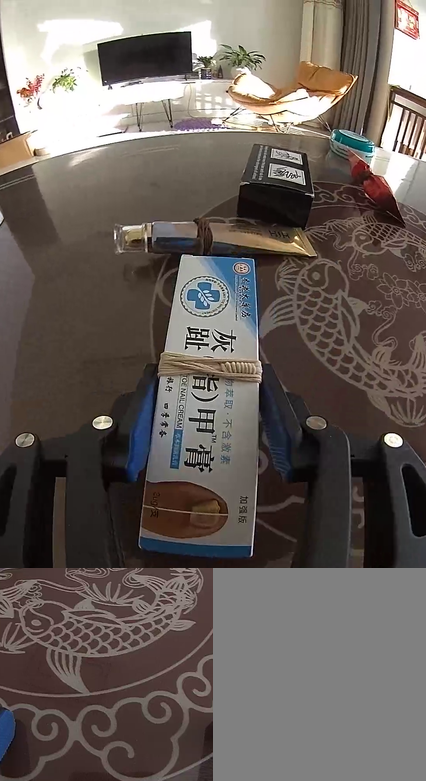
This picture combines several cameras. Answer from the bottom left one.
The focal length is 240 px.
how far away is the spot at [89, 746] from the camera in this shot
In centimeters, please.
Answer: 11.5
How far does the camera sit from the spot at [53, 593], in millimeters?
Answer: 166
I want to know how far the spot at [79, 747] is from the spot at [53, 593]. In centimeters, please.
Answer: 11.1
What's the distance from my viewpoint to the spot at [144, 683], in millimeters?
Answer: 131
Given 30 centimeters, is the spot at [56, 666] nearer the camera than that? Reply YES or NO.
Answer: YES
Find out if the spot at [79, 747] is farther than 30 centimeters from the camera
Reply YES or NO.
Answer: NO
